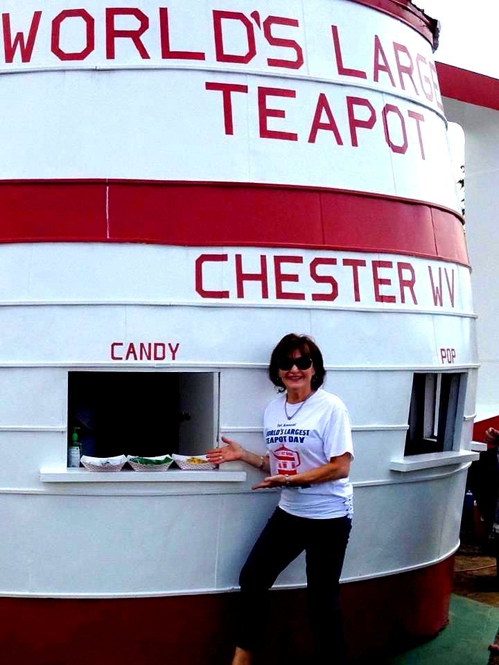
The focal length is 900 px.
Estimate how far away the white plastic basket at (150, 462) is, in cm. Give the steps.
Edges: (127, 462), (173, 461)
Real span ≈ 24.6 cm
Span in the image = √((173 - 127)² + (462 - 461)²) = 46 px
Depth = focal length · real span / span in the image = 900 · 24.6 / 46 = 481.3 cm
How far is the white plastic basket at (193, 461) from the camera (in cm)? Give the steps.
Edges: (174, 462), (213, 463)
Real span ≈ 21.6 cm
Span in the image = √((213 - 174)² + (463 - 462)²) = 39 px
Depth = focal length · real span / span in the image = 900 · 21.6 / 39 = 498.5 cm
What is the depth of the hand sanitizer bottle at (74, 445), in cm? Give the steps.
Edges: (74, 427), (74, 468)
Real span ≈ 22.4 cm
Span in the image = 468 - 427 = 41 px
Depth = focal length · real span / span in the image = 900 · 22.4 / 41 = 491.7 cm
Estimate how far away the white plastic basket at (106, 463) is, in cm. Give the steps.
Edges: (80, 462), (126, 462)
Real span ≈ 24.6 cm
Span in the image = 126 - 80 = 46 px
Depth = focal length · real span / span in the image = 900 · 24.6 / 46 = 481.3 cm
